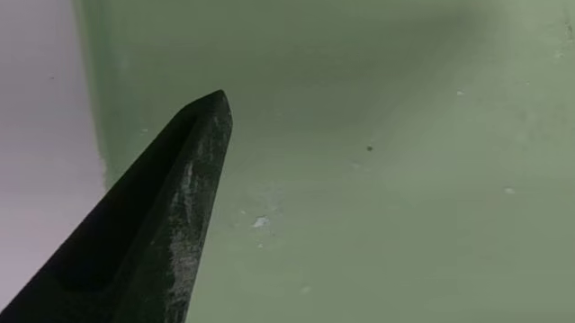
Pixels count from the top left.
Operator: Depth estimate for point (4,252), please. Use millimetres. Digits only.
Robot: 238
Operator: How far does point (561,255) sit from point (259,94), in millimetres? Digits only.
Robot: 122
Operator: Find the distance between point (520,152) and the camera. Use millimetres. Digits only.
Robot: 192
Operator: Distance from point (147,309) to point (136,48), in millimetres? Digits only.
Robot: 140
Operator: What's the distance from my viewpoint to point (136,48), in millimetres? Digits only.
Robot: 209
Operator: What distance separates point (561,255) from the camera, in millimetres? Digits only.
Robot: 198
